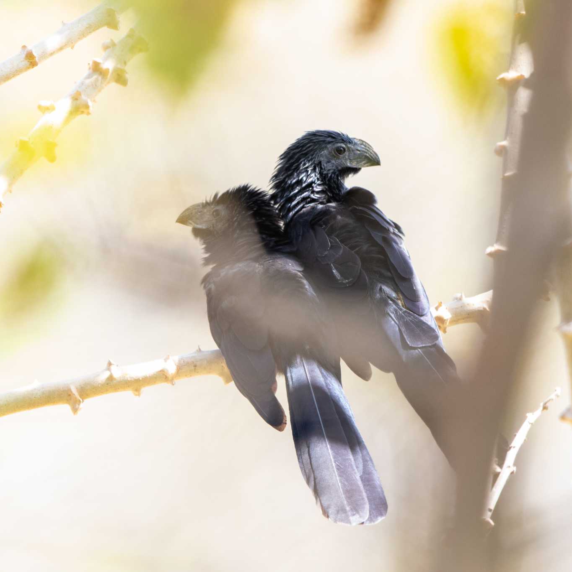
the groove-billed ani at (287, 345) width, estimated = 86 mm
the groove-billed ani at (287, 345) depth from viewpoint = 860 mm
